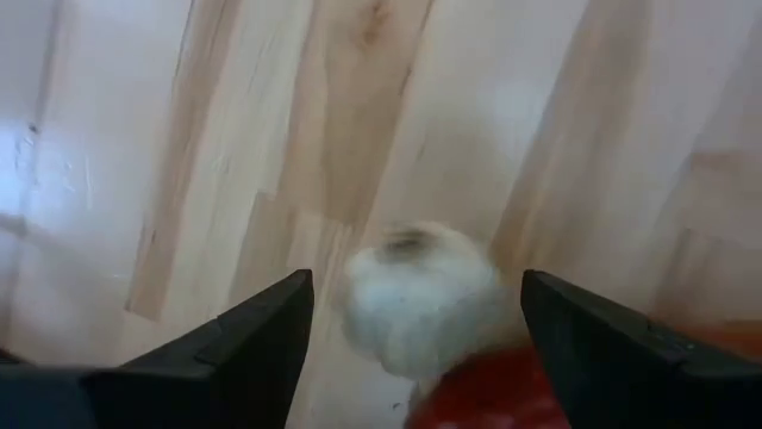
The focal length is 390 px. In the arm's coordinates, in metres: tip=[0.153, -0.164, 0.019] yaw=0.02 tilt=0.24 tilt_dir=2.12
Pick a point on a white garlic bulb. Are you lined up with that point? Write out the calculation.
White garlic bulb: at (423, 299)
Spot straight below the gripper: (422, 266)
Offset right in the image ≈ 0.001 m
Offset up in the image ≈ -0.010 m
Image right, in the arm's axes = (cos(yaw), sin(yaw)) = (cos(0.02), sin(0.02)) = (1.000, 0.020)
Image up, in the arm's axes = (-sin(yaw), cos(yaw)) = (-0.020, 1.000)
Move = offset right · image right + offset up · image up = 0.001 · (1.000, 0.020) + (-0.010) · (-0.020, 1.000) = (0.001, -0.010) m
Goal = tip + move = (0.153, -0.164) + (0.001, -0.010) = (0.154, -0.174) m
Length of the move = √(0.001² + (-0.010)²) = 0.010 m
Lined up (within 0.02 m)? 0.010 < 0.02, so yes
